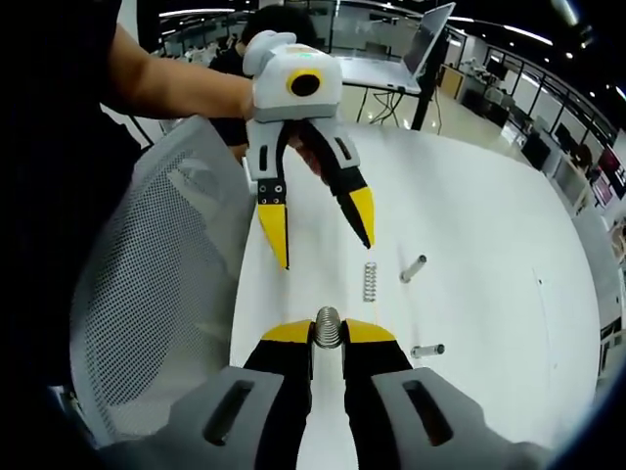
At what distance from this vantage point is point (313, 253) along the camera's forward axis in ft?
0.930

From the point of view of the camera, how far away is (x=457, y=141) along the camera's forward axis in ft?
1.696

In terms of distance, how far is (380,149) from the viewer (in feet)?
1.444

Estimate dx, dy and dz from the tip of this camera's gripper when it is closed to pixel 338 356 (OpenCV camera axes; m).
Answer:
(0.016, 0.081, 0.081)

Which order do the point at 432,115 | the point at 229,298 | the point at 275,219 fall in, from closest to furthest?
the point at 275,219 < the point at 229,298 < the point at 432,115

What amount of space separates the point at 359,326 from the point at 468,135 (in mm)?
3462

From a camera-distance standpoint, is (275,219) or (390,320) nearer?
(275,219)

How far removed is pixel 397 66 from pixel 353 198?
1.935 ft

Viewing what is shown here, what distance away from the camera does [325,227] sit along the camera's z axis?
309 millimetres

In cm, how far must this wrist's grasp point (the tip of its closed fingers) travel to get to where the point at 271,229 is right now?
7.9

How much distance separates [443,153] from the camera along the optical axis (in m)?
0.463

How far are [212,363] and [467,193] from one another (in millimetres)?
570

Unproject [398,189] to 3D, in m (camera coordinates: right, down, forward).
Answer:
(0.145, -0.080, 0.364)

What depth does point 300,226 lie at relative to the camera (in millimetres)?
308

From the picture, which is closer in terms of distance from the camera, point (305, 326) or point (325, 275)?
point (305, 326)

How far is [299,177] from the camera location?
37.0 cm

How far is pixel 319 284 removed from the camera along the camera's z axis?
25.8cm

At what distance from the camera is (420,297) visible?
0.815 feet

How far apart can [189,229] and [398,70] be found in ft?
2.024

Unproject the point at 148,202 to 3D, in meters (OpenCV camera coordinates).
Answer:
(-0.192, -0.033, 0.170)

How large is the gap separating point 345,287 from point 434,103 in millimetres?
4241

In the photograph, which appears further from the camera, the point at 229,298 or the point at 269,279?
the point at 229,298

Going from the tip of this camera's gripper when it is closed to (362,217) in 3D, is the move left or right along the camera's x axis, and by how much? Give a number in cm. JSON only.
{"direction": "right", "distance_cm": 2.9}

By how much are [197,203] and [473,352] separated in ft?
1.444

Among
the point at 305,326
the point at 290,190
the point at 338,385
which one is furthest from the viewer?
the point at 290,190

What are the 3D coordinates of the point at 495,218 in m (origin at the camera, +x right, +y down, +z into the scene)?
(0.386, -0.029, 0.339)

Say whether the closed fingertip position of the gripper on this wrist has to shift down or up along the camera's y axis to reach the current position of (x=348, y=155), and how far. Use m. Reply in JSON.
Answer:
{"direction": "up", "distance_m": 0.129}
